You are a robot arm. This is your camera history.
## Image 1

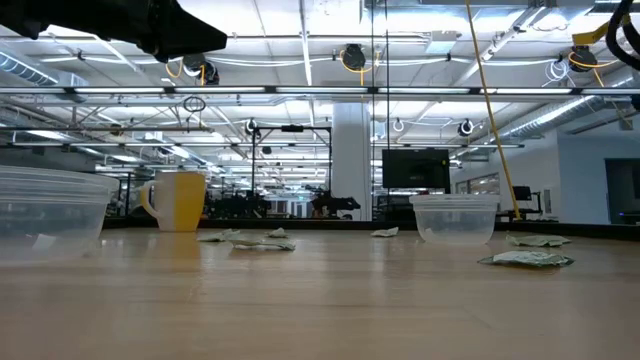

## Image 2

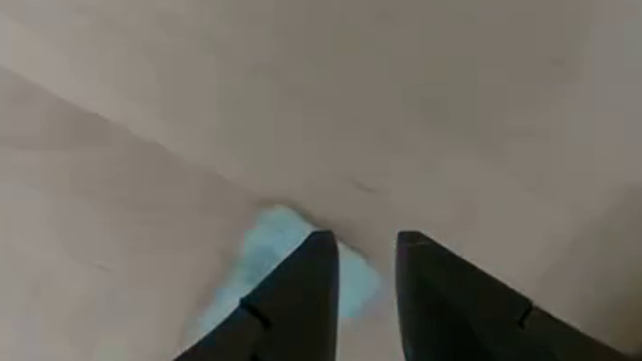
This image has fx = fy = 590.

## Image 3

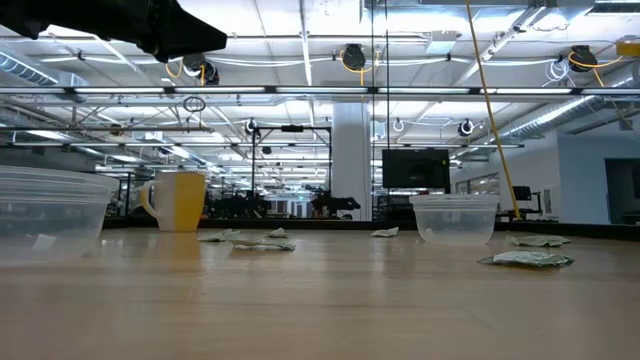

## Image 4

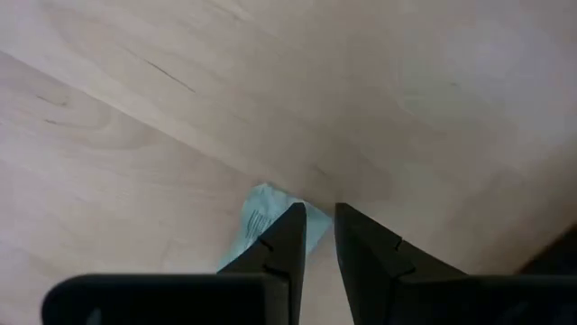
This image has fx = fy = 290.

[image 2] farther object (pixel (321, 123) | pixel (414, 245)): pixel (321, 123)
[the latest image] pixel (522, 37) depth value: 8.4cm
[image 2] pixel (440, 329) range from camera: 8.1cm
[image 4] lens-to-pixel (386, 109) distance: 9.8cm
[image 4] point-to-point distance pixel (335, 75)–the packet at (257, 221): 6.6cm
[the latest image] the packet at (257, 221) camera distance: 12.2cm
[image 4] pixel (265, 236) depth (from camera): 7.6cm
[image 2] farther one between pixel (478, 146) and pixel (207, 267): pixel (207, 267)
